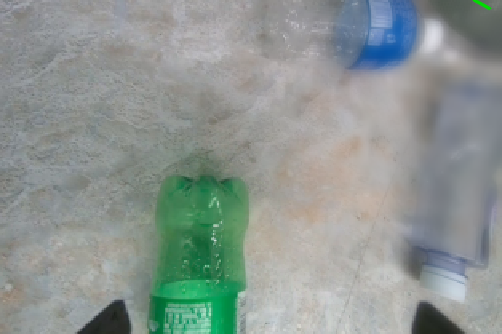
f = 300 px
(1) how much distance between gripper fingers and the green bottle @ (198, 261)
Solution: roughly 97 mm
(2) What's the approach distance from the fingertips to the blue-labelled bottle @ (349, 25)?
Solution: roughly 190 mm
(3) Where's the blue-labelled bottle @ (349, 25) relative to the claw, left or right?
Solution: right
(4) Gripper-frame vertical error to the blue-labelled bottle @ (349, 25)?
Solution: up by 58 mm
